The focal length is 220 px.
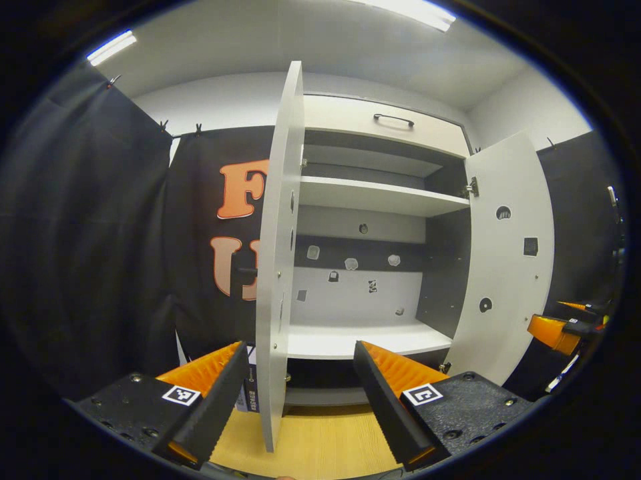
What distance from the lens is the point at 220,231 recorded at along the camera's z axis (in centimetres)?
85.3

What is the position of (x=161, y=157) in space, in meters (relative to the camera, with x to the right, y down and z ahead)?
(-0.761, -0.465, 0.750)

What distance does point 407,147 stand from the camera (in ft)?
1.643

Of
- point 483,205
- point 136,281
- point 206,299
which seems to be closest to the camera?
point 483,205

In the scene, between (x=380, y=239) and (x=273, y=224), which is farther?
(x=380, y=239)

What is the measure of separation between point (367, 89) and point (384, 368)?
62.05 inches

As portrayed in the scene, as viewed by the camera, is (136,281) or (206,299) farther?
(206,299)

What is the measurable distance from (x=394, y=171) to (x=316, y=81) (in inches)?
38.71

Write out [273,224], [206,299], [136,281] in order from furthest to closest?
[206,299] → [136,281] → [273,224]

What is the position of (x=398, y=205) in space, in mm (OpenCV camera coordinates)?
(239, -120, 611)

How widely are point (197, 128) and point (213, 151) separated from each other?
0.762 ft

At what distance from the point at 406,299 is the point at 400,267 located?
0.147 metres

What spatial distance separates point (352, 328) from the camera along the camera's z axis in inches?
26.19

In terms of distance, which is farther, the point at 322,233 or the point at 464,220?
the point at 322,233

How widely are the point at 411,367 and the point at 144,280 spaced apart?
0.996m

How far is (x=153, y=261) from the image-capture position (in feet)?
2.385

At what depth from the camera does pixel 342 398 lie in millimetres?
714

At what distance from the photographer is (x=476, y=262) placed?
451mm

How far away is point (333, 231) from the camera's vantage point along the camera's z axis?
0.784m

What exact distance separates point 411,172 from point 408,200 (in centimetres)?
25.8

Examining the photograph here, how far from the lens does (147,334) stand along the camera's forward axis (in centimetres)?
63.6

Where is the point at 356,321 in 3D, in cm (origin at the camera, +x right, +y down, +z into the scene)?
(14.2, 34.9, 74.5)

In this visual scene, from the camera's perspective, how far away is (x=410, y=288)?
0.771 metres
